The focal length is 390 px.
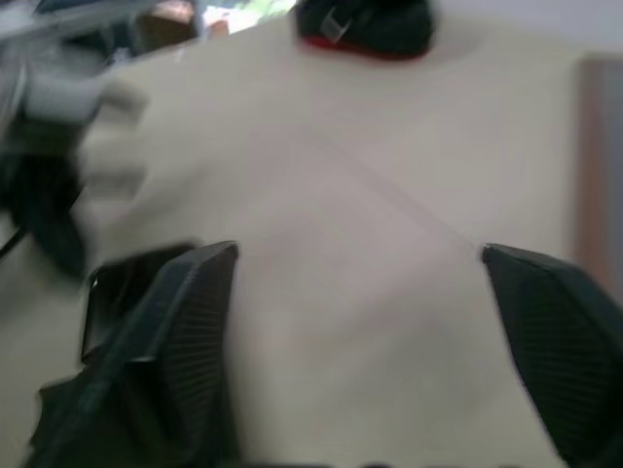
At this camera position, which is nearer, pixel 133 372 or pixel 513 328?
pixel 133 372

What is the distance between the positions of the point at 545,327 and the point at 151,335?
73 mm

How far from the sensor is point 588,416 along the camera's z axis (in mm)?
64

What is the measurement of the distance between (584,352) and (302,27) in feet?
1.950

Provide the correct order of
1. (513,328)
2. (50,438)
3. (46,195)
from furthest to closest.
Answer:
(46,195) > (513,328) > (50,438)

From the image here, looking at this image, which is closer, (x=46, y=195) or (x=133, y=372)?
(x=133, y=372)

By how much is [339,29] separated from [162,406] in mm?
568

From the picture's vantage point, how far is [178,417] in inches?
2.52

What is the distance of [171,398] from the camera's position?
0.062 meters

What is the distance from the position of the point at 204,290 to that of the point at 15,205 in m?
0.248

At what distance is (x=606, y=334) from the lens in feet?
0.198

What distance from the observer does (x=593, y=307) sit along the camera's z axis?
6.5cm

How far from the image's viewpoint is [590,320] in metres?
0.063

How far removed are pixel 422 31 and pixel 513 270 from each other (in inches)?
20.55

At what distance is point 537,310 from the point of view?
77mm

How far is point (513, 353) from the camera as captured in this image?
0.087 meters

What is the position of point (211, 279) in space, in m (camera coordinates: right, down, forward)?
(-0.020, 0.010, 0.081)

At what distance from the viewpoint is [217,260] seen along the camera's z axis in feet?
0.282

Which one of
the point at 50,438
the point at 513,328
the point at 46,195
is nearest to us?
the point at 50,438

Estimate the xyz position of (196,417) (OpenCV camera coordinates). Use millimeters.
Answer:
(-20, 34, 70)

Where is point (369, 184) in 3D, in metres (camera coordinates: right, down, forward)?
(0.058, -0.045, 0.358)
